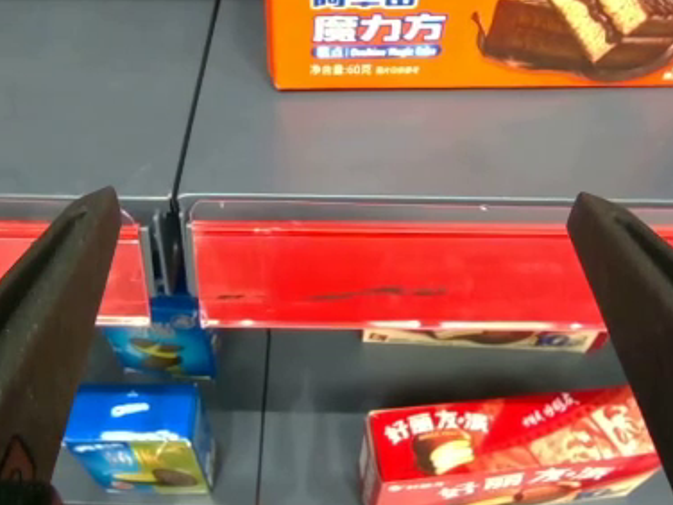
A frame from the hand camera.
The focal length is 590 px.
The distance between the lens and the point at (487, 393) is 0.56 m.
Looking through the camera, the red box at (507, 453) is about 0.44 m away.
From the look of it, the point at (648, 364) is 0.10 m from the camera.
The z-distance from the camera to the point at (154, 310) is 0.22 m.
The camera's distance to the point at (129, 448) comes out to 0.43 m.
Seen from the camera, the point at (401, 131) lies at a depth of 0.22 m.
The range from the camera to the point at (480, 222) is 0.20 m.
